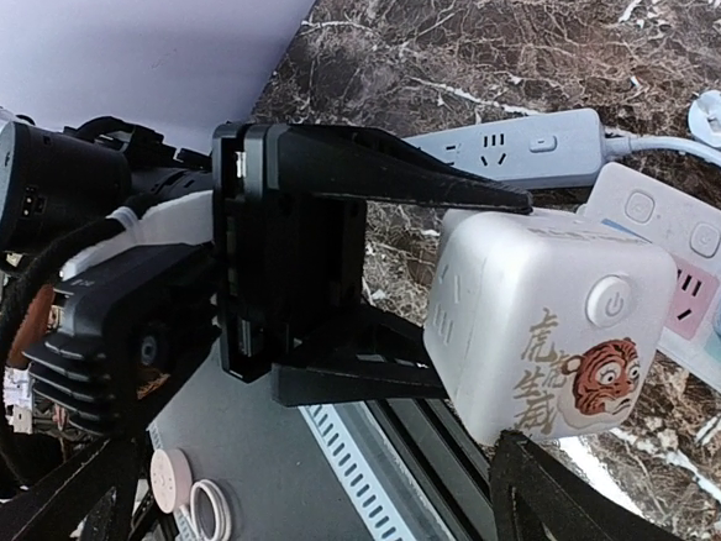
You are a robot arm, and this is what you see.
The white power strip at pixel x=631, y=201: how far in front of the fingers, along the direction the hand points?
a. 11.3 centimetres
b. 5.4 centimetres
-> a. 11.3 centimetres
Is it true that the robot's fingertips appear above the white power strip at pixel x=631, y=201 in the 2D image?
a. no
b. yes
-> a. no
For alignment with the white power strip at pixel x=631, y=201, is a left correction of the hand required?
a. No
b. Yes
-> a. No
